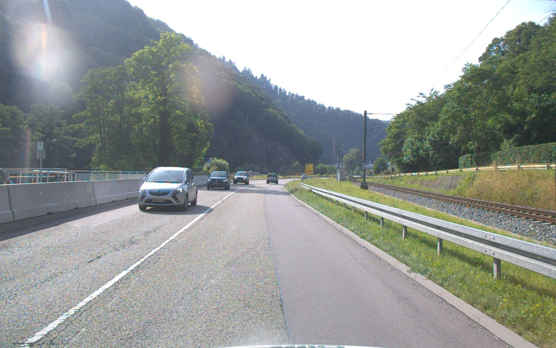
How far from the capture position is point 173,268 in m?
7.60

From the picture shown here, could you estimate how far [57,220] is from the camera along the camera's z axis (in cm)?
1398

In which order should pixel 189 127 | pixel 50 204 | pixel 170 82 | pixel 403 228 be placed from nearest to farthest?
pixel 403 228 < pixel 50 204 < pixel 170 82 < pixel 189 127

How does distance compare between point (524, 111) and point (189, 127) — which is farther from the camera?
point (189, 127)

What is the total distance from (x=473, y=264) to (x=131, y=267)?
5.51m

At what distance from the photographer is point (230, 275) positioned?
7.10 m

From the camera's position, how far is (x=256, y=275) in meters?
7.16

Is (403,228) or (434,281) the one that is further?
(403,228)

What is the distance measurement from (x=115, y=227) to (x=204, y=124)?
48818 mm

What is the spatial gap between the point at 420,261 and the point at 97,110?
5401 centimetres

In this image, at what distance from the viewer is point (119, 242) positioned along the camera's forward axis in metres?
10.4

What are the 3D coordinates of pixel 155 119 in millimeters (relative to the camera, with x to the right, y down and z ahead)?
(-18017, -6912, 66253)

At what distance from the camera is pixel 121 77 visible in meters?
53.4

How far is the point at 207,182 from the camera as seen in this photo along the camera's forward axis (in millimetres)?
50604

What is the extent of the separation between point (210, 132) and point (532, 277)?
213 feet

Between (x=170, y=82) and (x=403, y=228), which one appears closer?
(x=403, y=228)

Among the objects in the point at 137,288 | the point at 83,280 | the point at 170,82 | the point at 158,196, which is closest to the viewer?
the point at 137,288

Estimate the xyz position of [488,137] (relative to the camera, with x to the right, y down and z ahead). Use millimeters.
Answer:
(23658, -3738, 53735)

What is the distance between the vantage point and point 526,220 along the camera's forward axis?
15.4 meters

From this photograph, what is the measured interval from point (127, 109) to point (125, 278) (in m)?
52.7

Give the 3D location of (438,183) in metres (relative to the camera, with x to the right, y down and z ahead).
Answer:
(14.98, 1.09, 44.93)

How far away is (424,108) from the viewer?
7214cm

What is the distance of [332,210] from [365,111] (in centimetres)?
3243
